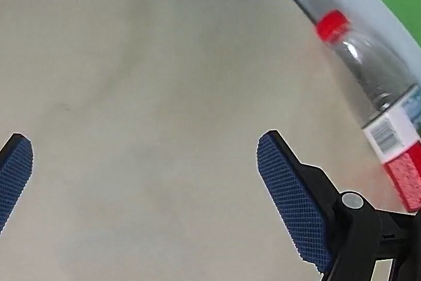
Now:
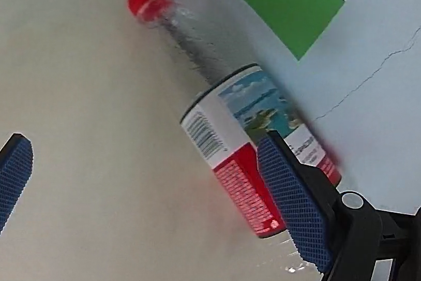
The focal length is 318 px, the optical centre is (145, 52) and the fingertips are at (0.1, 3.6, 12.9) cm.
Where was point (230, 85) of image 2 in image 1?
[407, 98]
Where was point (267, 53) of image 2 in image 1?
out of view
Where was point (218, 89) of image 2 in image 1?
[401, 101]
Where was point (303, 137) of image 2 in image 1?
out of view
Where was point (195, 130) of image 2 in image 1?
[380, 134]
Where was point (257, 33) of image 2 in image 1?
[415, 58]
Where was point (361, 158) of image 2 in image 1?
out of view
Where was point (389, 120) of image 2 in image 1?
out of view
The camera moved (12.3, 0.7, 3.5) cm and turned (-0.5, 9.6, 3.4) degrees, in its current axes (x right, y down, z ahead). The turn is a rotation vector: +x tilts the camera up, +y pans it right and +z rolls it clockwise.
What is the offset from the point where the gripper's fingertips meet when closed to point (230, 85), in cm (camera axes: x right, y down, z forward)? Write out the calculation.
Match in image 1: (407, 98)
Lens distortion: too large to triangulate
Depth by eye ~ 16.5 cm
Right of the camera ~ 4.6 cm
Down from the camera ~ 1.8 cm
Offset = (right, down, depth) - fingertips = (4.6, 1.8, 16.5) - (0.1, 3.6, 12.9) = (4.5, -1.8, 3.6) cm
Would closing now pinch that exact spot? no
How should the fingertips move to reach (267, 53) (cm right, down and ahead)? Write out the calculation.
Match in image 1: out of view, so can't triangulate
Depth by eye ~ 19.5 cm
Right of the camera ~ 7.9 cm
Down from the camera ~ 0.0 cm
Offset = (right, down, depth) - fingertips = (7.9, 0.0, 19.5) - (0.1, 3.6, 12.9) = (7.8, -3.6, 6.6) cm
Would closing now pinch that exact spot? no
